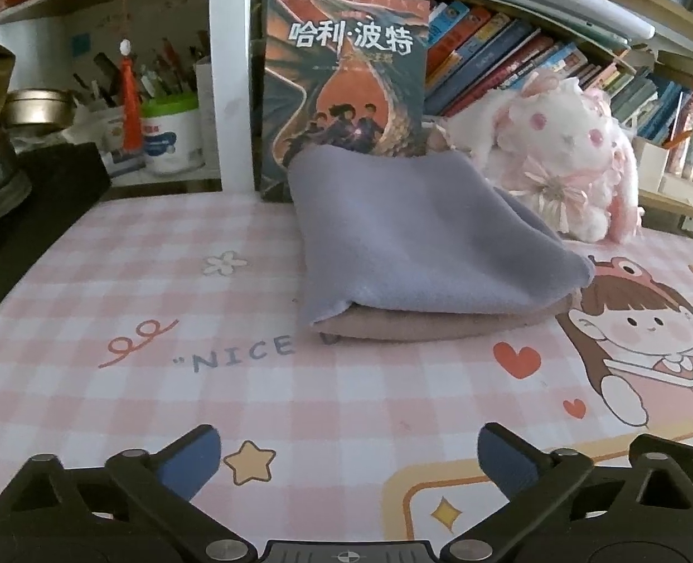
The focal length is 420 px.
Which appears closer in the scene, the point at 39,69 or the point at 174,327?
the point at 174,327

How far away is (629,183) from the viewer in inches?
14.61

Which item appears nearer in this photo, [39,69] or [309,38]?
[309,38]

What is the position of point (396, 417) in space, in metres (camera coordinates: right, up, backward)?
(0.027, -0.073, -0.216)

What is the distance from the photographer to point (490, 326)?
0.27m

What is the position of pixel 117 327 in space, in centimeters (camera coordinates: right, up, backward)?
(-16.5, -2.9, -26.8)

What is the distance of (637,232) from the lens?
45.8 centimetres

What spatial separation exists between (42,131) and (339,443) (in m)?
0.57

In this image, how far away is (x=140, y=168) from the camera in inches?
20.03

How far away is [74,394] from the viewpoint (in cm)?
21.3

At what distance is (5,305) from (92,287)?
9.6 cm

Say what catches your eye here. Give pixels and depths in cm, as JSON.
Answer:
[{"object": "black slab", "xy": [15, 233], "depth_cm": 31.3}, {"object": "white plush rabbit", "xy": [561, 155], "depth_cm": 37.1}, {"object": "folded lilac cloth", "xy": [421, 244], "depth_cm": 27.0}, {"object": "standing book", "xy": [349, 88], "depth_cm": 38.5}, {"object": "pink checked desk mat", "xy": [181, 389], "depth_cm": 22.5}, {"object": "folded beige cloth", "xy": [437, 323], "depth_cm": 25.6}]

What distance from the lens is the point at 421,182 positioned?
1.170 ft

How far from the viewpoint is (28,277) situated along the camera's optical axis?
0.32 m

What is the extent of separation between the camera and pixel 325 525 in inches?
6.41

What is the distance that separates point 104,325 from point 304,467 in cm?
18.7

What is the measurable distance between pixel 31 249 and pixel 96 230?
79 millimetres

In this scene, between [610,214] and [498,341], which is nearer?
[498,341]
